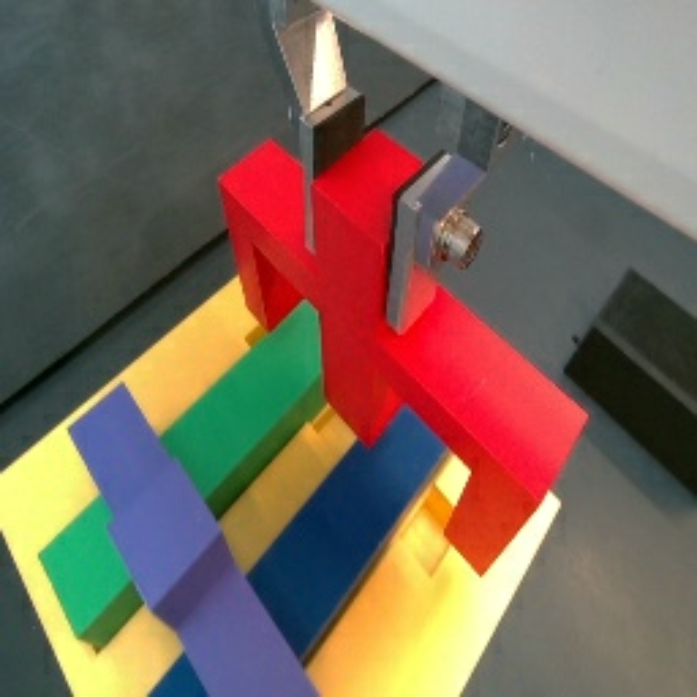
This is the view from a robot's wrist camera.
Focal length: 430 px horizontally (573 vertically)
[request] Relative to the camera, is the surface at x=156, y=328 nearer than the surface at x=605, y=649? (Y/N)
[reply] N
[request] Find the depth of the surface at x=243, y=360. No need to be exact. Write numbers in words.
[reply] twenty-four centimetres
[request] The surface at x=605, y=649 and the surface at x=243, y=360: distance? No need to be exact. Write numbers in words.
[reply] twenty-six centimetres
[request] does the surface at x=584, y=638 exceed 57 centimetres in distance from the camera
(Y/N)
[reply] N
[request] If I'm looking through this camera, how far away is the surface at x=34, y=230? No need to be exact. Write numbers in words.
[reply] thirty-one centimetres
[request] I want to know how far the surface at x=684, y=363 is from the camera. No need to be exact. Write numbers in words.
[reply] thirty-four centimetres
